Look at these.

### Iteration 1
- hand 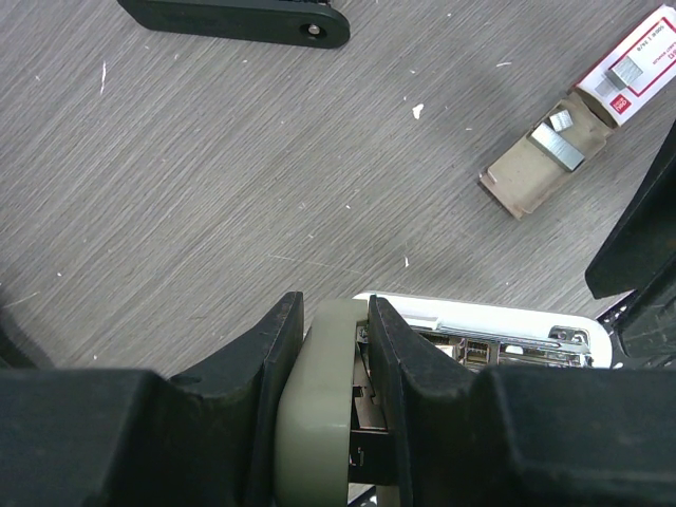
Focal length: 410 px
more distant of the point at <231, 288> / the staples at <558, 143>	The point at <231, 288>
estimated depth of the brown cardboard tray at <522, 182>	11.2 inches

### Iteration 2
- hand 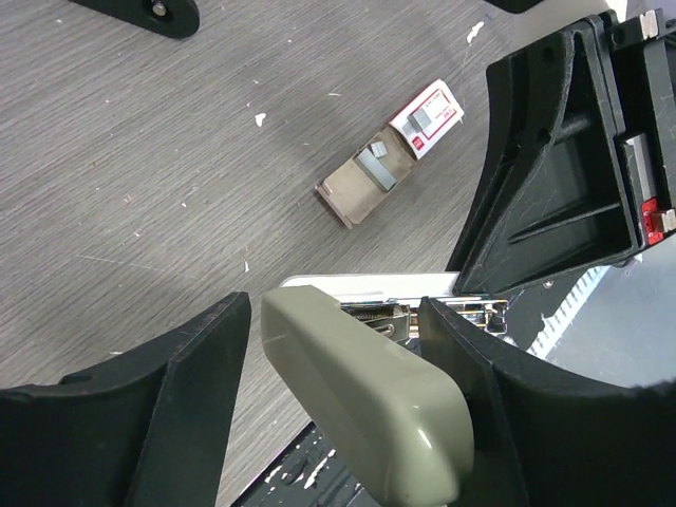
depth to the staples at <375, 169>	12.8 inches
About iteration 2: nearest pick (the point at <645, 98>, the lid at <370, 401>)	The lid at <370, 401>

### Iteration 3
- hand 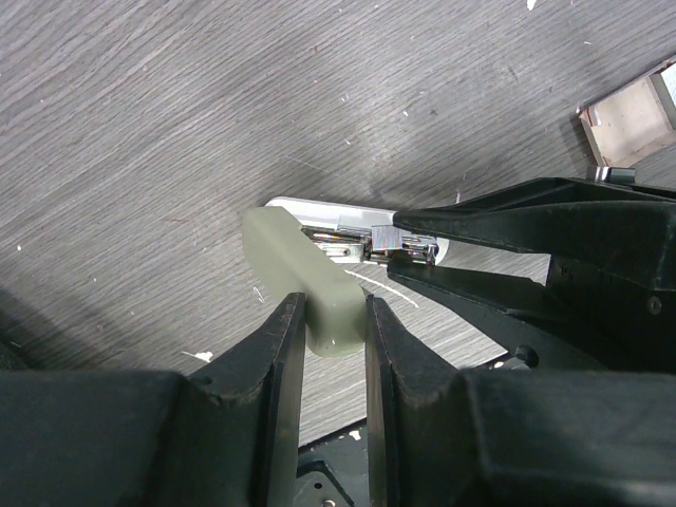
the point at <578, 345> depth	5.5 inches
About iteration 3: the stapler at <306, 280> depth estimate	5.8 inches
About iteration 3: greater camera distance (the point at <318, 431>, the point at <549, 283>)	The point at <318, 431>
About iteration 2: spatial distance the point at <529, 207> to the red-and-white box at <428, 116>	7.1 inches
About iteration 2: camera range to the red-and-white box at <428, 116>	13.2 inches
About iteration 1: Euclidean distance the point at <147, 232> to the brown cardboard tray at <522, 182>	11.0 inches
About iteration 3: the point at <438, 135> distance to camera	9.0 inches
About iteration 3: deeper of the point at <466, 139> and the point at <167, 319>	The point at <167, 319>
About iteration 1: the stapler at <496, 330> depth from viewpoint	6.3 inches
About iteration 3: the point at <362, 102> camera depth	8.7 inches
